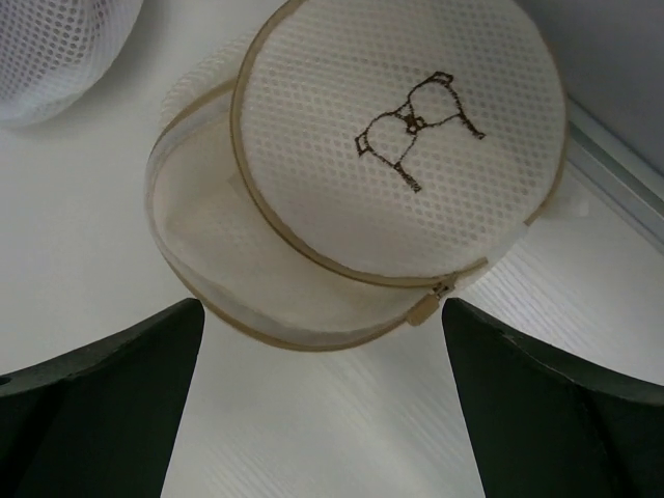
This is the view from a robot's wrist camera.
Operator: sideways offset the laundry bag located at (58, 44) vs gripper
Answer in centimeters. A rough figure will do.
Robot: left by 13
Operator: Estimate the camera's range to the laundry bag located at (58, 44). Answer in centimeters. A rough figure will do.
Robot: 20
